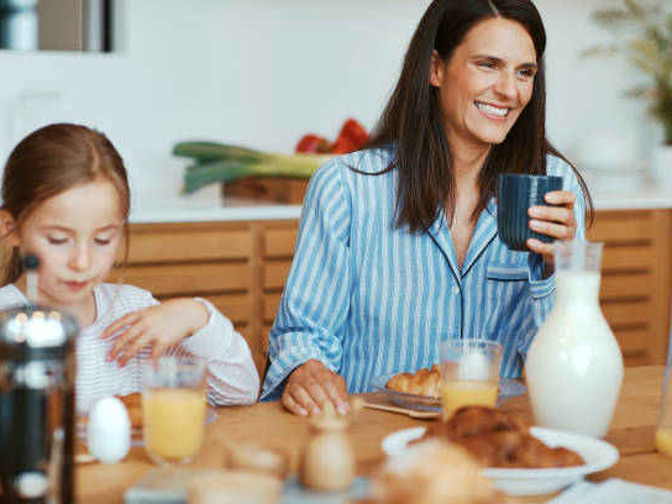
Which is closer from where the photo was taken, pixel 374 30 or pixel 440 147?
pixel 440 147

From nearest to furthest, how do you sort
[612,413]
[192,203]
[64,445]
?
[64,445]
[612,413]
[192,203]

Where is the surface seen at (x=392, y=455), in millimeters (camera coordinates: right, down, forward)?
(65, 236, 1180)

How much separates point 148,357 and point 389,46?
2.74 m

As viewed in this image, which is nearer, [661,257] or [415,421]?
[415,421]

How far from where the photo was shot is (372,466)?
1182mm

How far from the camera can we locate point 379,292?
77.7 inches

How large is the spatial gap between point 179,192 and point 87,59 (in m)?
0.58

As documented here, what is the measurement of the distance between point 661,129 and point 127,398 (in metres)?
3.79

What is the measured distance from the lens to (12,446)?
94 centimetres

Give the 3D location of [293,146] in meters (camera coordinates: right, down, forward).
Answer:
(-0.17, -0.41, 3.95)

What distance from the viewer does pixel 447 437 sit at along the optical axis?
3.75ft

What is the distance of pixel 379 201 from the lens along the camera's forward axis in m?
1.99

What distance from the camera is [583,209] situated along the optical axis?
203 cm

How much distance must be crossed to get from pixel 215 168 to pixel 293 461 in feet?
7.49

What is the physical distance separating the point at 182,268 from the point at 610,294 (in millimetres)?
1619

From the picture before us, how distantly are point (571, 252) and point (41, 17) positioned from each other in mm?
2620

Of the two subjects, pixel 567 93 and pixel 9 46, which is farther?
pixel 567 93

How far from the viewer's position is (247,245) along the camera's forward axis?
321 centimetres

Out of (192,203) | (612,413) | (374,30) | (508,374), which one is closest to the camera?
(612,413)

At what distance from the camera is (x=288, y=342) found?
178 centimetres

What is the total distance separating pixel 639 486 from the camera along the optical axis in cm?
113

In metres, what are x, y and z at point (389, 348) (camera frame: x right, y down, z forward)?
(0.10, 0.19, 1.98)
